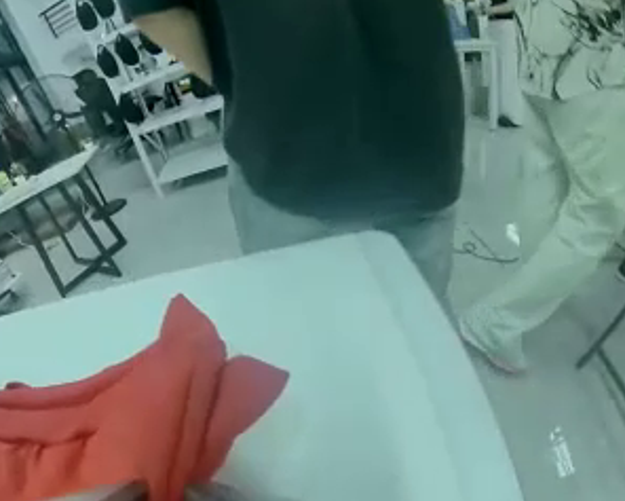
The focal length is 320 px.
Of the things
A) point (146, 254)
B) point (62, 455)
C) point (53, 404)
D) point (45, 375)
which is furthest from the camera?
point (146, 254)

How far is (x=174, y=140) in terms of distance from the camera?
11.785 feet

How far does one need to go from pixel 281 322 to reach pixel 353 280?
81 mm

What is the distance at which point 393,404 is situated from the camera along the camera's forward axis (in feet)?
0.692

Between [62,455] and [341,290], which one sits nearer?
[62,455]

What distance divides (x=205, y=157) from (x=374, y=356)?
3.014 m

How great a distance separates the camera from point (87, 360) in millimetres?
248

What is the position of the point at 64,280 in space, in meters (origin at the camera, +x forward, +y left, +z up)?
(1.830, 1.750, -0.143)

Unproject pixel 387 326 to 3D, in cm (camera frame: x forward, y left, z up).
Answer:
(26.8, -6.2, -5.8)

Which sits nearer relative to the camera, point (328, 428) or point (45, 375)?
point (328, 428)

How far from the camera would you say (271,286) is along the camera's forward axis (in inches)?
12.57

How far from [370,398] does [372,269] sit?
5.44 inches

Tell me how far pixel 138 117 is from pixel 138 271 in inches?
55.96

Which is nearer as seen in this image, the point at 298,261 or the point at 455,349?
the point at 455,349

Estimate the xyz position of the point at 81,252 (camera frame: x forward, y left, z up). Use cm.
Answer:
(214.9, 182.6, 6.4)

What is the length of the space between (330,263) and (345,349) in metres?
0.110

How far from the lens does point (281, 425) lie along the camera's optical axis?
7.80 inches

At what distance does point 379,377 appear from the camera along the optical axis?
0.229m

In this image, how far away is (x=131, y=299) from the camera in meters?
0.324

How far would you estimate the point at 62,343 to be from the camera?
0.883ft

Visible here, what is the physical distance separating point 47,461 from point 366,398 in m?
0.244

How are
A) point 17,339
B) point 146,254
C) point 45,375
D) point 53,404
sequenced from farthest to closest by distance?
1. point 146,254
2. point 17,339
3. point 45,375
4. point 53,404

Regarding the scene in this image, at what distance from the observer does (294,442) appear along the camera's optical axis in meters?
0.188
